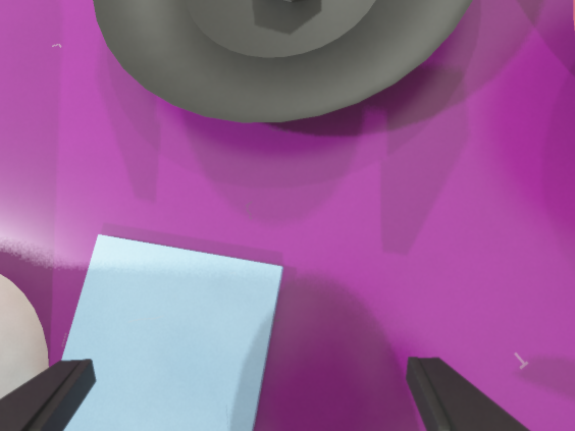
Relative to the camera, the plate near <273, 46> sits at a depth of 142 millimetres.
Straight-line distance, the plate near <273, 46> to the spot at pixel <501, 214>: 100 millimetres.
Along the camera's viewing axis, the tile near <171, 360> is 123 millimetres out.
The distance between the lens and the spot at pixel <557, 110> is 125 millimetres.
